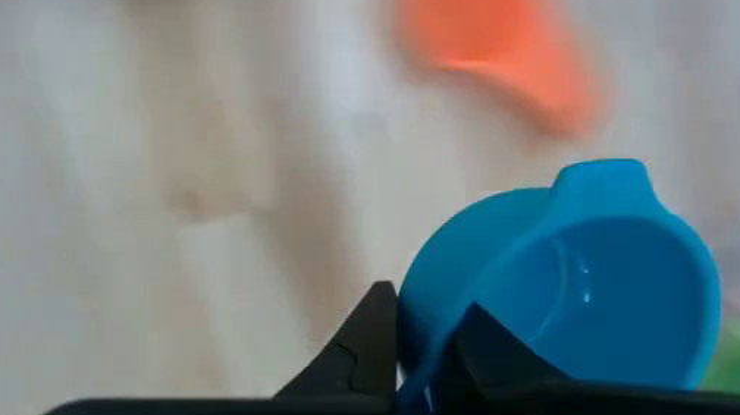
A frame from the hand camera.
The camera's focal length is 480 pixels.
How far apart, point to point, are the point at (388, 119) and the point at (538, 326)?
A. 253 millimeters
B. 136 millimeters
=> B.
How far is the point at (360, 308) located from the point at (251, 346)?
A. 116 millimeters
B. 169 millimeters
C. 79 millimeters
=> B.
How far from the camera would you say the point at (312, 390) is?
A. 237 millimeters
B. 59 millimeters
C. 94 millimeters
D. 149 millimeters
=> B.
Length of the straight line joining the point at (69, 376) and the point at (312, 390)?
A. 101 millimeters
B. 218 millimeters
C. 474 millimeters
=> B.
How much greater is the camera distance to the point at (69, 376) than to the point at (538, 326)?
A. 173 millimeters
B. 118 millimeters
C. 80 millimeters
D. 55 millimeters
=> C.
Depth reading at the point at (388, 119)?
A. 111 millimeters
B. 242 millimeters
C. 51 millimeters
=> B.
